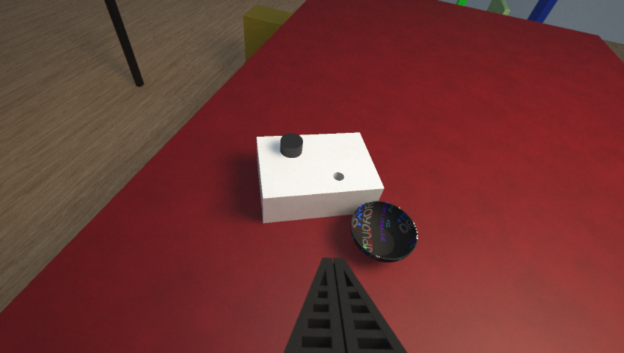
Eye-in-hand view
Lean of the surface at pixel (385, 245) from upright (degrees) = 90
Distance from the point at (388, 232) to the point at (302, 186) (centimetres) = 14.8
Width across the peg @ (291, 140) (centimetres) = 3.4
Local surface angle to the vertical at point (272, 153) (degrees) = 90
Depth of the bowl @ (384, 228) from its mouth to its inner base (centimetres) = 3.3
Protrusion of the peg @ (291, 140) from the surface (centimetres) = 2.0
